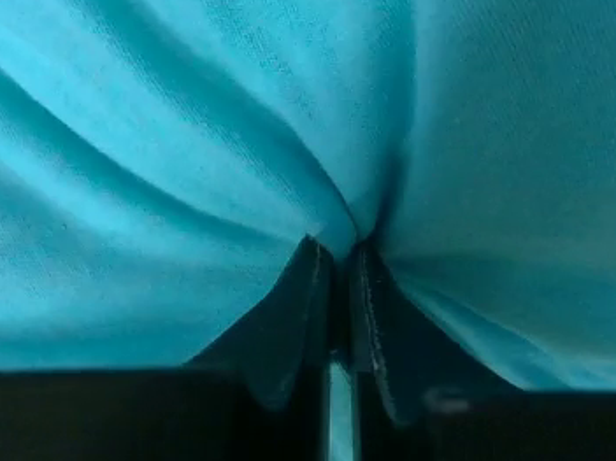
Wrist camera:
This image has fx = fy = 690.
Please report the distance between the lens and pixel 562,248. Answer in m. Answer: Looks like 0.128 metres.
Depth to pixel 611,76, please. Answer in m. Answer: Estimated at 0.114 metres.
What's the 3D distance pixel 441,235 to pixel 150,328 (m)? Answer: Approximately 0.065 metres.
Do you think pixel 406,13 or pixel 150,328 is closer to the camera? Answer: The nearer one is pixel 406,13.
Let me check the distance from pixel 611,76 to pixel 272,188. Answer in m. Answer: That's roughly 0.064 metres.
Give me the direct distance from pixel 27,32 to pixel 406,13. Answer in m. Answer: About 0.074 metres.
